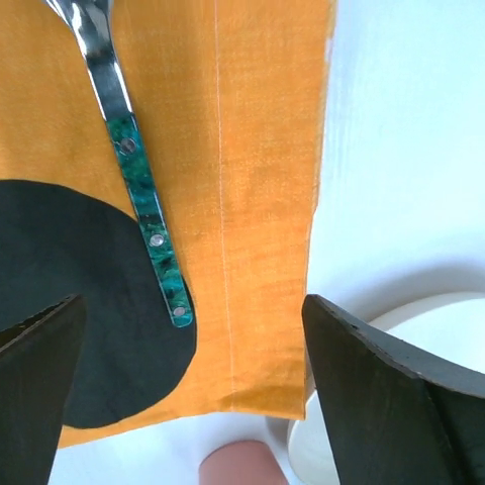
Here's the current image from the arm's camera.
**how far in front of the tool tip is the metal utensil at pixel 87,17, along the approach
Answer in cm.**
6.6

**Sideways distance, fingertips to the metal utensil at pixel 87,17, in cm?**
left 3.6

